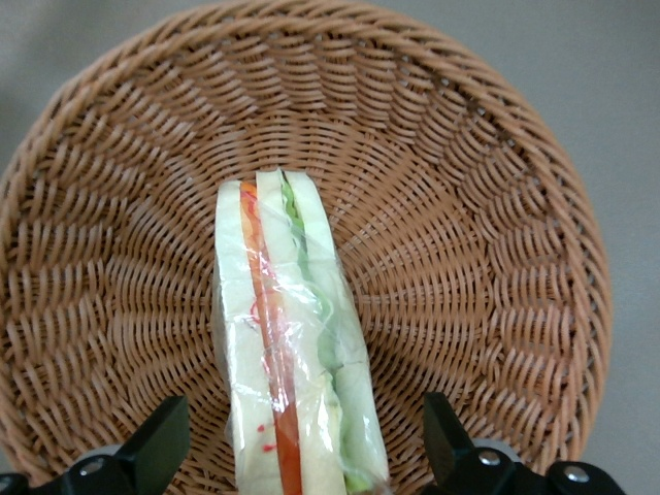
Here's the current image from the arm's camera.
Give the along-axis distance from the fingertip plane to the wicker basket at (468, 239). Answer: roughly 6.5 centimeters
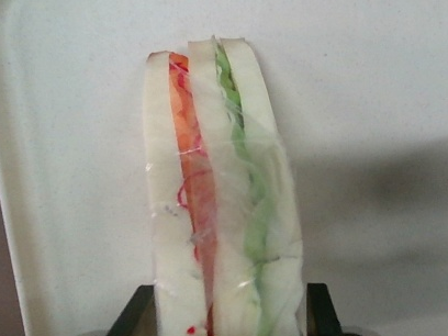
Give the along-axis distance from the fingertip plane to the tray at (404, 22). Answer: roughly 4.5 centimeters
